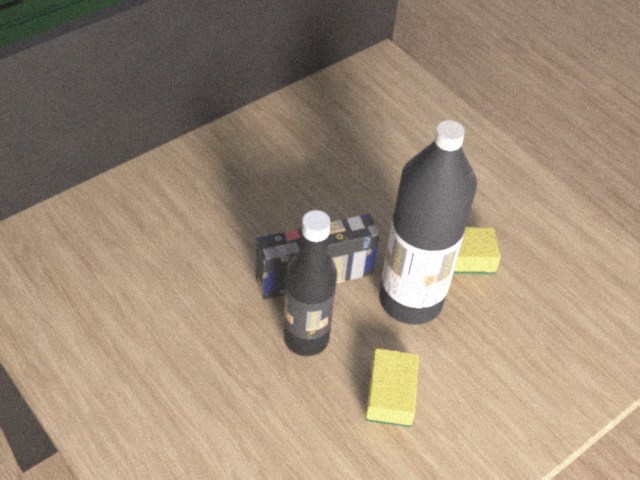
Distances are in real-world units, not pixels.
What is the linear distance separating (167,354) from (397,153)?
486mm

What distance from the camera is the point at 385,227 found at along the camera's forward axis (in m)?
1.295

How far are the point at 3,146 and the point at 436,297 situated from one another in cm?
59.3

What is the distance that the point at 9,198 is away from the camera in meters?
1.242

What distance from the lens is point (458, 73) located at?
8.384 ft

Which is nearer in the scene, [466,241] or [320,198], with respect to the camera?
[466,241]

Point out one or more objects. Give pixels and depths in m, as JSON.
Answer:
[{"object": "sponge", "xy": [392, 388], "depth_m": 1.090}, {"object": "box", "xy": [343, 247], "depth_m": 1.168}]

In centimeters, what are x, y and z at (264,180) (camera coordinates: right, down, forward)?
(-8.2, -8.8, 133.8)

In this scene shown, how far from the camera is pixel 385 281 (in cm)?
116.8

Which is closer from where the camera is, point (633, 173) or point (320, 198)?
point (320, 198)

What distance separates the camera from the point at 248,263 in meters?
1.239

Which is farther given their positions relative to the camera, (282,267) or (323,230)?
(282,267)

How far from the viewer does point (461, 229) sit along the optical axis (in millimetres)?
1062

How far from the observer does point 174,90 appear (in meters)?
1.311

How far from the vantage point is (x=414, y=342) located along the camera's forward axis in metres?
1.174

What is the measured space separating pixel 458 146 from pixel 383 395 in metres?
0.314

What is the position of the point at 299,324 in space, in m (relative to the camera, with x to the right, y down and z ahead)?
(-0.025, 0.103, 1.098)

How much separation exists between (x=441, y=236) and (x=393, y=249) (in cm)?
8.0
